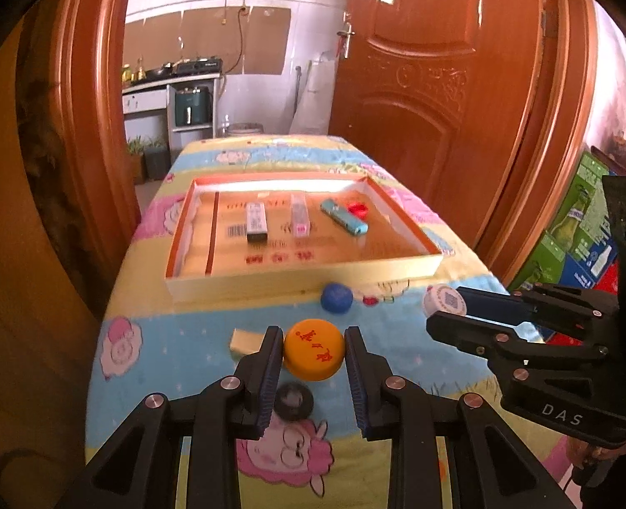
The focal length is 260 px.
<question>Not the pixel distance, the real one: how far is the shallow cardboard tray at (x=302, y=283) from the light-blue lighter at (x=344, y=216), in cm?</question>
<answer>about 14.4 centimetres</answer>
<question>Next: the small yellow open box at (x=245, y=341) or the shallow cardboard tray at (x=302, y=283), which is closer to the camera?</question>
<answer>the small yellow open box</answer>
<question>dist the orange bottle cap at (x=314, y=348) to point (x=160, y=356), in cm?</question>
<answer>about 15.0 centimetres</answer>
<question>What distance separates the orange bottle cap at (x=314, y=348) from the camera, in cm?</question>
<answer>about 11.2 centimetres</answer>
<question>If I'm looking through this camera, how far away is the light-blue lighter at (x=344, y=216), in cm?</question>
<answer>about 35.3 centimetres</answer>
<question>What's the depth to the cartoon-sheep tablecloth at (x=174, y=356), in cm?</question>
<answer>about 17.9 centimetres</answer>
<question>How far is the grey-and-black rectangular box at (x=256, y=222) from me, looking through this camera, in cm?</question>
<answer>about 31.5 centimetres</answer>
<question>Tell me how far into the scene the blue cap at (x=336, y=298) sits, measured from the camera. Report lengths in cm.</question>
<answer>about 23.6 centimetres</answer>
